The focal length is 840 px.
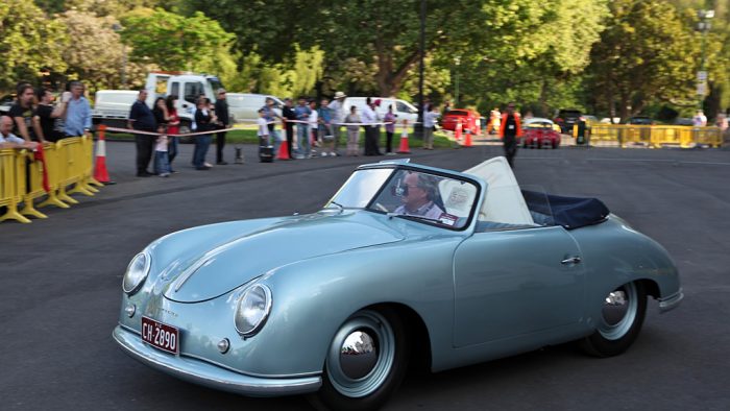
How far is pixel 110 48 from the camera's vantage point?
61.1 meters

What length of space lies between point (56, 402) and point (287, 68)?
40716 millimetres

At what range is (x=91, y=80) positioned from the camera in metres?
63.1

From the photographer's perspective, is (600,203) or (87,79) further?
(87,79)

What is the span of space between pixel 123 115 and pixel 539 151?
16975 millimetres

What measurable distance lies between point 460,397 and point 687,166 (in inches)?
973

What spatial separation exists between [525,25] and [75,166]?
98.9 feet

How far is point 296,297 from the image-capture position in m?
4.23

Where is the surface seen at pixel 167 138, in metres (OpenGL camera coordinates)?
(-4.40, 1.50, -18.73)

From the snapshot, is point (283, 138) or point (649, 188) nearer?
point (649, 188)

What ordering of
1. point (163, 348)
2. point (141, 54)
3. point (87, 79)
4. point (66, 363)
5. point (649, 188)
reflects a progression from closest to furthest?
point (163, 348), point (66, 363), point (649, 188), point (141, 54), point (87, 79)

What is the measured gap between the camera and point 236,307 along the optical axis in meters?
4.31

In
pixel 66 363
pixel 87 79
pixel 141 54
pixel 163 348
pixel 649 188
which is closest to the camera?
pixel 163 348

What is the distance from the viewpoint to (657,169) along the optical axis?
83.0 feet

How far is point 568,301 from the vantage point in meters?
5.45

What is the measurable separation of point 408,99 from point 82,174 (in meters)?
56.5

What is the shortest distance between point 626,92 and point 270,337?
68.7m

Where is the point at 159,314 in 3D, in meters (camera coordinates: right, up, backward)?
(-1.12, -0.59, -4.59)

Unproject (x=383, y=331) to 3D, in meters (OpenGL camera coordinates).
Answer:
(0.10, -0.69, -4.63)

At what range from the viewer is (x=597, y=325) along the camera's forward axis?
5.73 m

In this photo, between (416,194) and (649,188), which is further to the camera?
(649,188)

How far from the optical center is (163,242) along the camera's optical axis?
17.8 feet

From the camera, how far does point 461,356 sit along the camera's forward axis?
4918 mm
